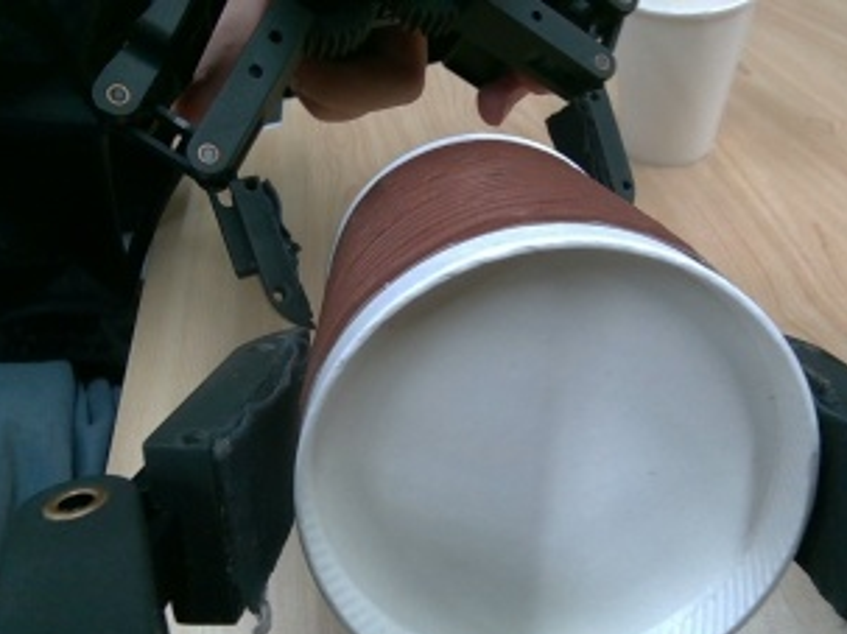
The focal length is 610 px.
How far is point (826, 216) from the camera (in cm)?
30.4
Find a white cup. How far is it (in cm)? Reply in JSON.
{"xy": [680, 48], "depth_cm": 29.7}
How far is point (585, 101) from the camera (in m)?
0.176
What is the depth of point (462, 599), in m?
0.080
